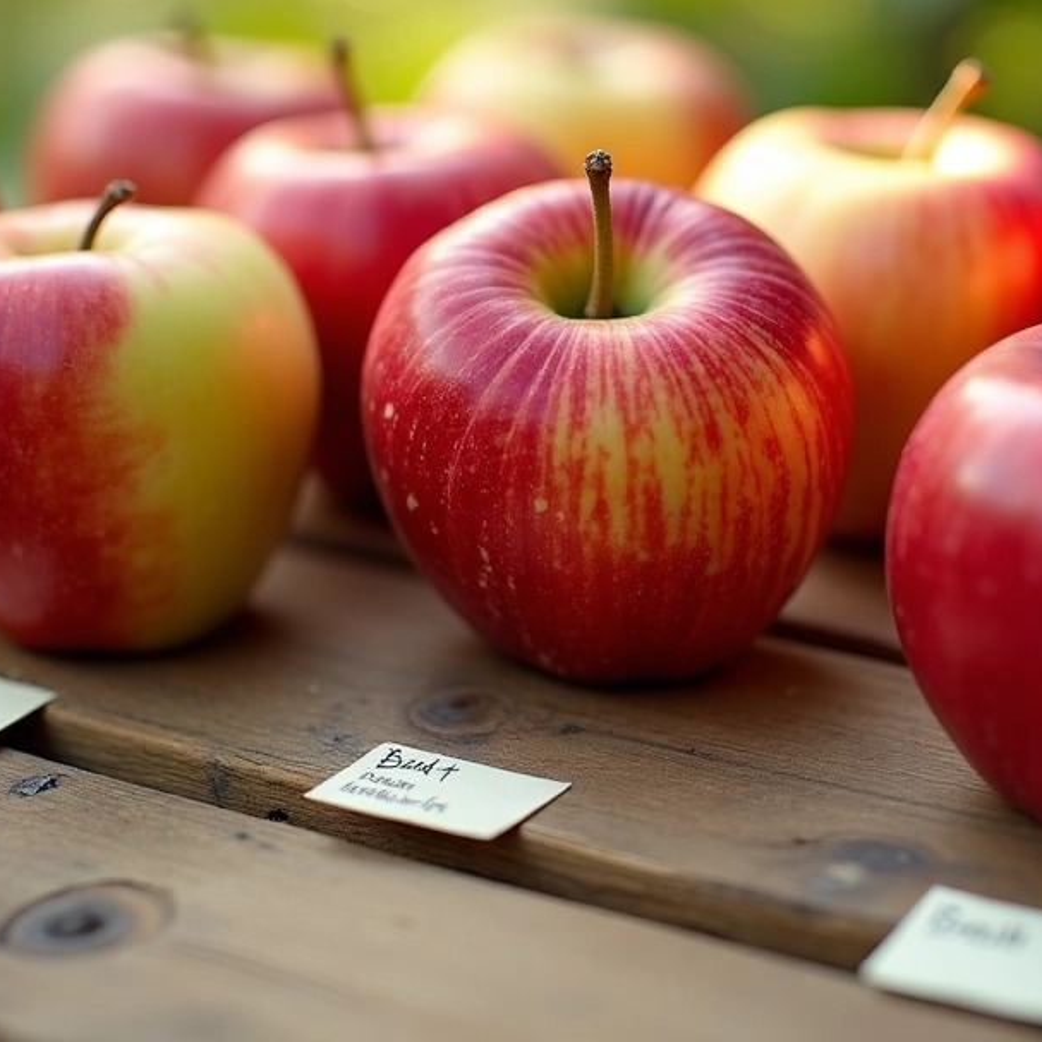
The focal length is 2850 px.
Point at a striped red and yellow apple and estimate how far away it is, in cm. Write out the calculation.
Position in the image: (608, 426)
Opposite edges: (503, 196), (718, 665)
Apparent span = sqrt((718 - 503)^2 + (665 - 196)^2) = 516 px
Physical span: about 8.1 cm
Distance from the camera = focal length * physical span / apparent span = 2850 * 8.1 / 516 = 44.7 cm
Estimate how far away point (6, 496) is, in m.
0.463
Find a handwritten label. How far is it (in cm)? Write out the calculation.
Position in the image: (438, 792)
Opposite edges: (313, 790), (569, 788)
Apparent span = sqrt((569 - 313)^2 + (790 - 788)^2) = 256 px
Physical span: about 3.8 cm
Distance from the camera = focal length * physical span / apparent span = 2850 * 3.8 / 256 = 42.3 cm
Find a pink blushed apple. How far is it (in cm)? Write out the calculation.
Position in the image: (905, 249)
Opposite edges: (879, 533), (896, 112)
Apparent span = sqrt((896 - 879)^2 + (533 - 112)^2) = 421 px
Physical span: about 7.5 cm
Distance from the camera = focal length * physical span / apparent span = 2850 * 7.5 / 421 = 50.8 cm
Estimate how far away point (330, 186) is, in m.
0.523
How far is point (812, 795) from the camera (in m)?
0.423
